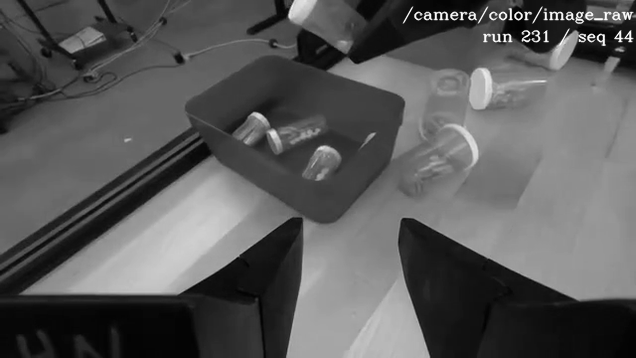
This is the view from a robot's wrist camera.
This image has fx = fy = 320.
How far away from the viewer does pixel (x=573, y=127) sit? Around 33.8 centimetres
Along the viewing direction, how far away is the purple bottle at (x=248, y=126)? Around 35.5 centimetres
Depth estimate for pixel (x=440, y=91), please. Around 29.5 centimetres
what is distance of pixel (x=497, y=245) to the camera Around 25.6 centimetres
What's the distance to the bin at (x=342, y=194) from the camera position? Around 26.3 centimetres
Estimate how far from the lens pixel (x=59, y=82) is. Around 252.4 centimetres
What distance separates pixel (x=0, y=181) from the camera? Around 175.4 centimetres
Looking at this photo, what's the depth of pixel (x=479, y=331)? Around 6.3 centimetres
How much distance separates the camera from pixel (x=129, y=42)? Around 294.0 centimetres
